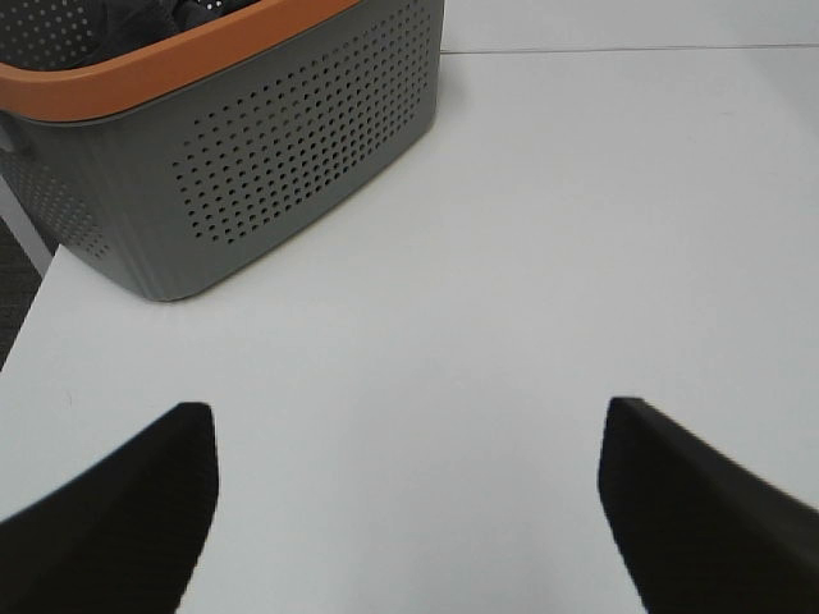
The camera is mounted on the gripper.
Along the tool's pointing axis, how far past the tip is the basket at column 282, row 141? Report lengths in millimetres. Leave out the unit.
343
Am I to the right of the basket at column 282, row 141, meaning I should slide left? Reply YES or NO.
YES.
